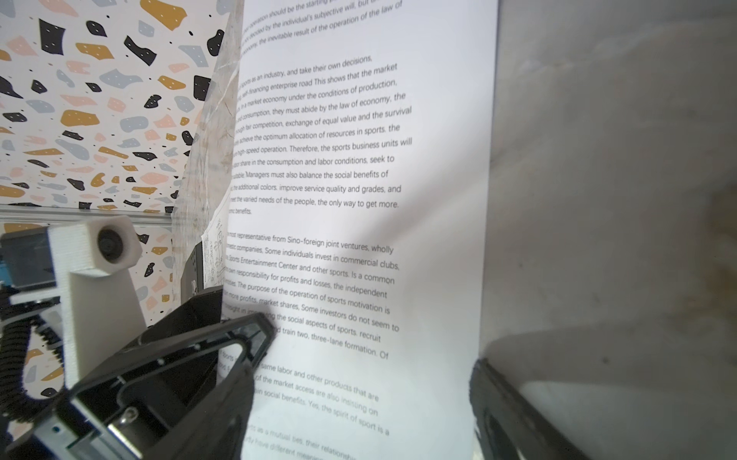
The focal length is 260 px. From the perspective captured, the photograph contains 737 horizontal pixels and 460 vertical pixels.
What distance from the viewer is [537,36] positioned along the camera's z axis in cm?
8.6

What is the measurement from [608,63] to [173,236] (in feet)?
3.15

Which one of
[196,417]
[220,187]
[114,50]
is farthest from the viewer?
[114,50]

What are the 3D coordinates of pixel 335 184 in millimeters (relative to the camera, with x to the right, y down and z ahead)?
(-14, -20, 129)

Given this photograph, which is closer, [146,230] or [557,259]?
[557,259]

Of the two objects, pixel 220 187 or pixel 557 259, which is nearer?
pixel 557 259

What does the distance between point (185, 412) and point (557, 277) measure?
17.8cm

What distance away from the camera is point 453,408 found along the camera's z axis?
100 millimetres

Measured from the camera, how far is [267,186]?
149 mm

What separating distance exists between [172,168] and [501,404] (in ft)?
2.73

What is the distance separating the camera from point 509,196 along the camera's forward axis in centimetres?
9.1

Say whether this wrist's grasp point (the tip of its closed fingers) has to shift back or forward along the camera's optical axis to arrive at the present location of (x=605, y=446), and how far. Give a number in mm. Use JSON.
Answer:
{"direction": "back", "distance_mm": 24}

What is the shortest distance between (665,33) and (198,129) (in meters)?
0.64

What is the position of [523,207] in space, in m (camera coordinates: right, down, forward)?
(0.054, -0.006, 0.087)

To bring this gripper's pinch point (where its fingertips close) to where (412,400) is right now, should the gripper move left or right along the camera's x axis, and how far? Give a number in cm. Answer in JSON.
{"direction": "right", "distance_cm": 2.2}

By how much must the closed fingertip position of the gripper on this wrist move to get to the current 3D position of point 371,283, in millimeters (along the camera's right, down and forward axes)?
(5, -27, 25)

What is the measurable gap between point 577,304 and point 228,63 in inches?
18.48

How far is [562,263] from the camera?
0.08 meters

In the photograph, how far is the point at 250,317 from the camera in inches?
5.37

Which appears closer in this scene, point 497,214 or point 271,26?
point 497,214

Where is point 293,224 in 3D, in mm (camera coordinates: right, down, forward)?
(-38, -2, 140)

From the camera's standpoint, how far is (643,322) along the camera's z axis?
6.6 centimetres

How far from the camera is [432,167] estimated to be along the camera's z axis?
0.348 feet

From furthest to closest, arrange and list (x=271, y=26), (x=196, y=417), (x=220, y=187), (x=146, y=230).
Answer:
(x=146, y=230), (x=220, y=187), (x=271, y=26), (x=196, y=417)

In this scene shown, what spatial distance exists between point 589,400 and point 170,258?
3.371 feet

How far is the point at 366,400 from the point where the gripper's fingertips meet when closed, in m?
0.04

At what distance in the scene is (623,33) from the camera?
0.07 meters
